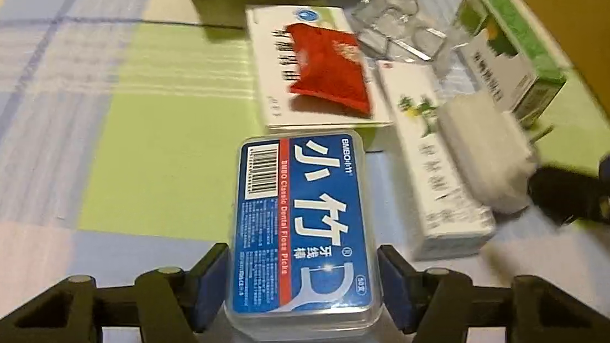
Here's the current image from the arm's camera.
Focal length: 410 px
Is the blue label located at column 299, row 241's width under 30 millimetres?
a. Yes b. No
b. No
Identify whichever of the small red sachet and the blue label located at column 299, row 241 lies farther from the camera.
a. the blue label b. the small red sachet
b. the small red sachet
